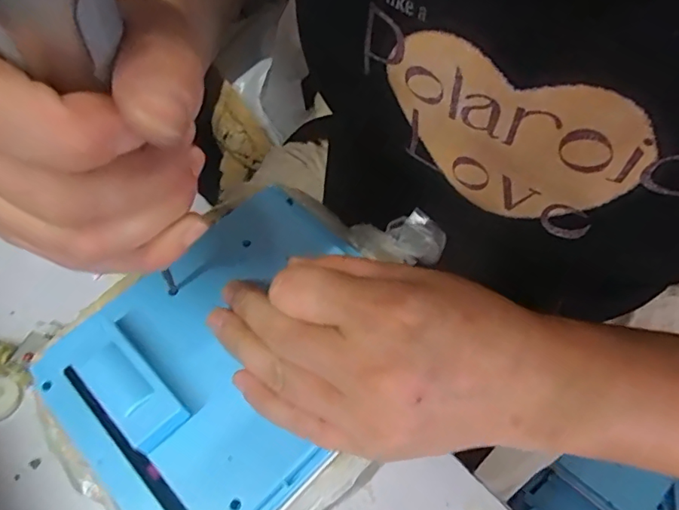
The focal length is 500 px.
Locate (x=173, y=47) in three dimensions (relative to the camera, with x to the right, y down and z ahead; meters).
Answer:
(-0.042, -0.052, 0.128)

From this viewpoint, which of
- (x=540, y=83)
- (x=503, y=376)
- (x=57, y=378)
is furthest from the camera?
(x=57, y=378)

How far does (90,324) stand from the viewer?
236 mm

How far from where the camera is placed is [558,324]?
20.9 centimetres

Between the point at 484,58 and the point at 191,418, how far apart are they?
0.602 feet

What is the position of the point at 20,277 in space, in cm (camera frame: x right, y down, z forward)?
(-20.5, 1.5, 31.7)

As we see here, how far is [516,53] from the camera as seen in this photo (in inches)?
6.78

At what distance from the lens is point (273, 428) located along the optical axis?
0.213m

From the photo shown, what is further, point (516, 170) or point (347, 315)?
point (516, 170)

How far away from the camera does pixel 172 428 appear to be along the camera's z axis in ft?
0.699

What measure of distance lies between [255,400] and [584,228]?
156mm

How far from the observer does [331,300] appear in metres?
0.186

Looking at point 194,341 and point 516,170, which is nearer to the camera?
point 516,170

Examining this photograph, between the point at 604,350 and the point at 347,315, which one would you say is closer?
the point at 347,315

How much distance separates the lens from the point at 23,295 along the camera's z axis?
0.308 meters

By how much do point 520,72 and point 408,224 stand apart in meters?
0.128

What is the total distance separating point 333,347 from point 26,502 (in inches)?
7.67

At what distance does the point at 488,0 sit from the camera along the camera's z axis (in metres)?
0.170

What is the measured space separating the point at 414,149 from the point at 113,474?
0.197 metres

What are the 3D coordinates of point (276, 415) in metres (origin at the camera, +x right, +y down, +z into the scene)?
(-0.027, 0.068, 0.208)

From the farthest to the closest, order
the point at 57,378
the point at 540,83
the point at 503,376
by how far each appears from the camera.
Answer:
the point at 57,378 > the point at 503,376 > the point at 540,83

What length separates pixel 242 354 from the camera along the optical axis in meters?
0.214

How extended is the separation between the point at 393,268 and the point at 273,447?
0.093 m
